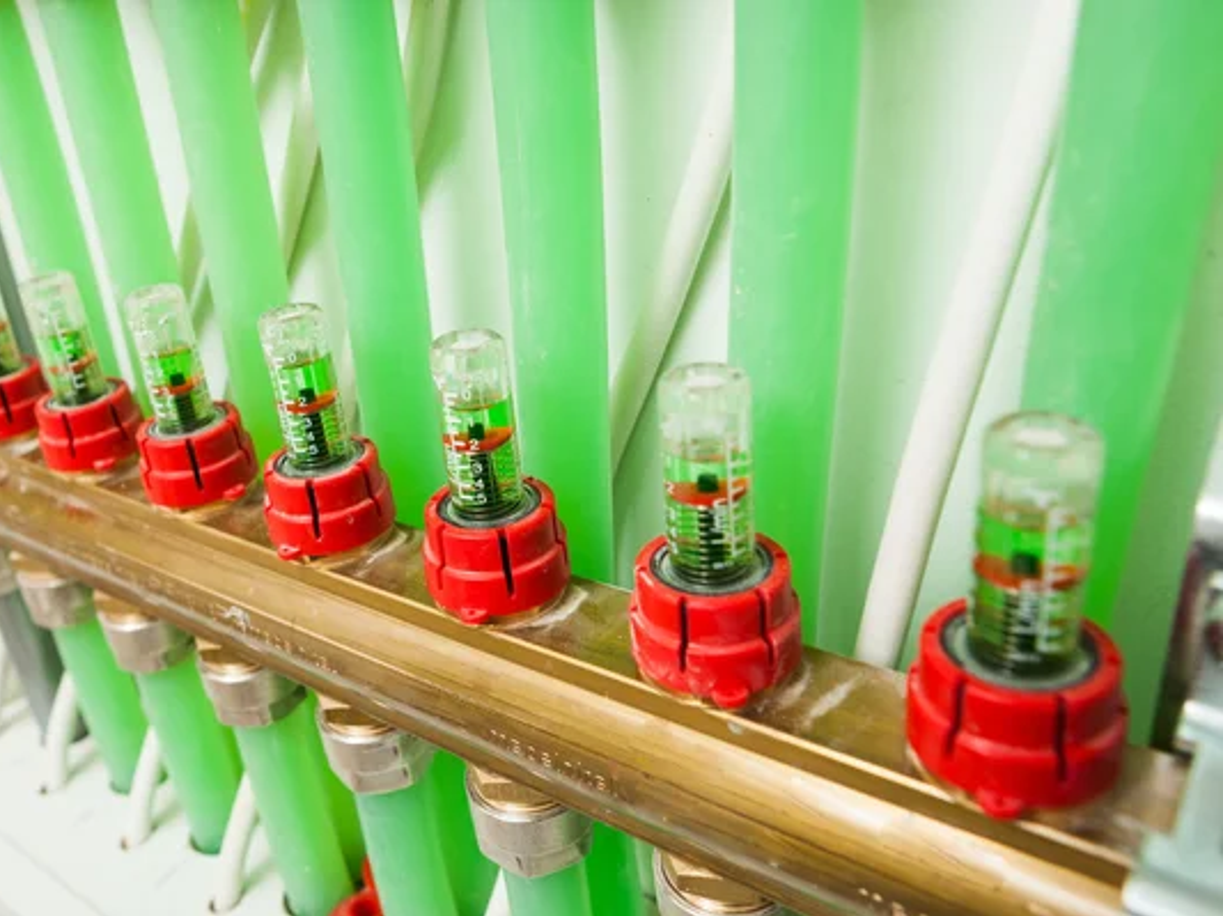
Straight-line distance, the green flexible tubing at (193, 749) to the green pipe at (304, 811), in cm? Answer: 4.3 centimetres.
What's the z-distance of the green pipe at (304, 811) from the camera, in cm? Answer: 34.6 centimetres.
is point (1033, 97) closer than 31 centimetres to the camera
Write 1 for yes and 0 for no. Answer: 1
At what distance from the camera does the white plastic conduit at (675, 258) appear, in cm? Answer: 25.9 centimetres.
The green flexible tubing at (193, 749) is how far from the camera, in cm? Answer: 37.2 centimetres.
